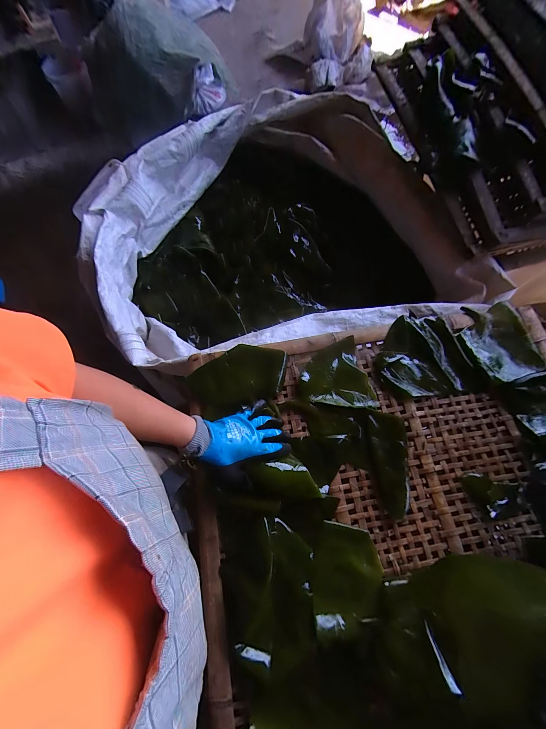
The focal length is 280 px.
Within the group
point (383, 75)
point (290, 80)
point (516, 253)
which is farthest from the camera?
point (290, 80)

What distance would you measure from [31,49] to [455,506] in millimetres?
2227

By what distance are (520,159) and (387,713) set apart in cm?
119.7

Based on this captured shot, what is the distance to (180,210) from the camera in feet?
3.35

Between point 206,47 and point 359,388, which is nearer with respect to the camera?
point 359,388

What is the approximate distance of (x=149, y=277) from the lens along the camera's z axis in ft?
3.29

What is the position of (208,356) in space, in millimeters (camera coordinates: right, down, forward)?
(-138, -16, 600)

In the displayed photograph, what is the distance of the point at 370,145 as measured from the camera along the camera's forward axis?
993mm

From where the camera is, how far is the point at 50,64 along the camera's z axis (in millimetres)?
1266

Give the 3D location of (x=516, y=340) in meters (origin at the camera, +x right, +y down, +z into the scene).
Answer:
(0.516, -0.052, 0.592)

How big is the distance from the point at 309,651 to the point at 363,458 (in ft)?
0.99

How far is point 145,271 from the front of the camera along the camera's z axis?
1005mm

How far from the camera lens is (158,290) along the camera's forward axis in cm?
100.4

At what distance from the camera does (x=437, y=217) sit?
0.90 metres

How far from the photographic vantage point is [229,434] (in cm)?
44.6

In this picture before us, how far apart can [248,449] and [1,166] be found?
6.750 feet

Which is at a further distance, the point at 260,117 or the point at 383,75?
the point at 260,117

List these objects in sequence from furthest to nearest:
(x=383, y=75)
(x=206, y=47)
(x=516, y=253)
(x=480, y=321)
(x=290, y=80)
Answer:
1. (x=290, y=80)
2. (x=206, y=47)
3. (x=383, y=75)
4. (x=516, y=253)
5. (x=480, y=321)

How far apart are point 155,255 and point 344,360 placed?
823 millimetres

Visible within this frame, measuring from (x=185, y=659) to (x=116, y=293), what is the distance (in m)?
0.79

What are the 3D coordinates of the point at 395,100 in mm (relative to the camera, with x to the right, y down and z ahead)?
(406, -875, 929)

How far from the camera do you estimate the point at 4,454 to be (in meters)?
0.15

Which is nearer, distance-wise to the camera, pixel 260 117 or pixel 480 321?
pixel 480 321
